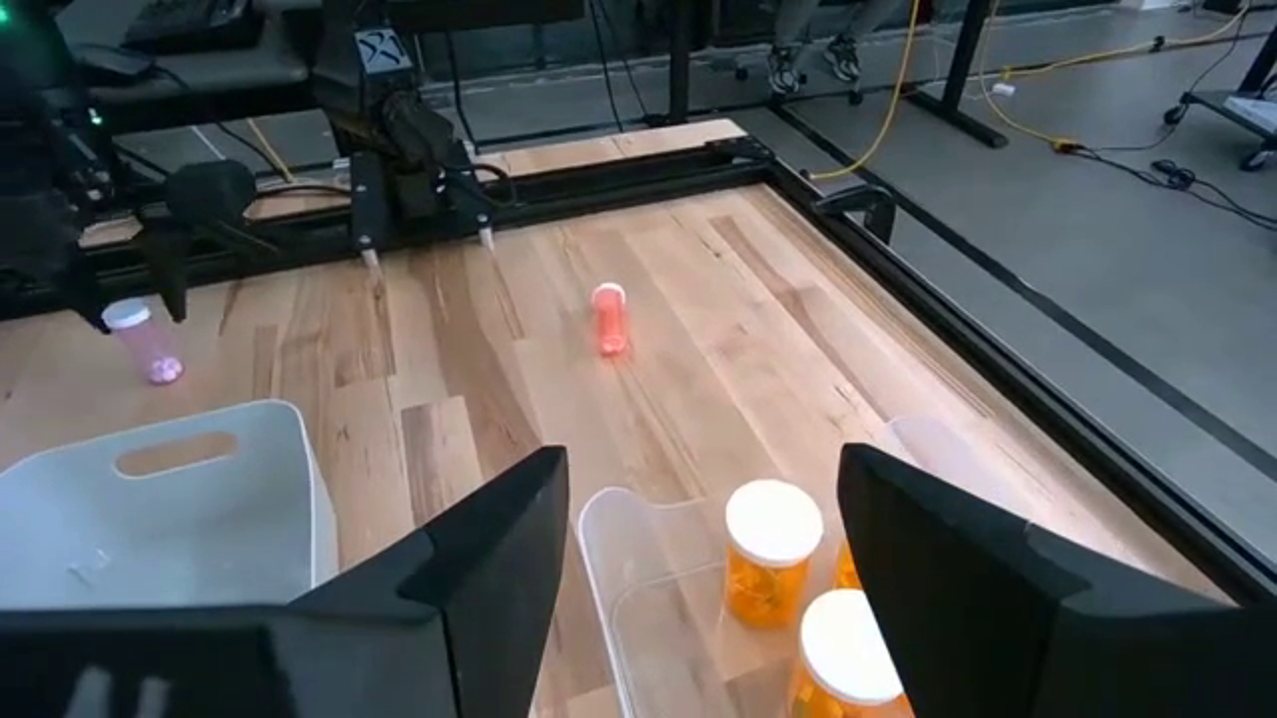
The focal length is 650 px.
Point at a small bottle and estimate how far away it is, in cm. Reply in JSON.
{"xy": [148, 342], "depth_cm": 44.8}
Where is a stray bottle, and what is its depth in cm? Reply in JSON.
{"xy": [773, 511], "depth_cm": 30.5}
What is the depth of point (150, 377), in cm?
46.6
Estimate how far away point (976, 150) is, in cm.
296.1
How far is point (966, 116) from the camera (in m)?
3.125
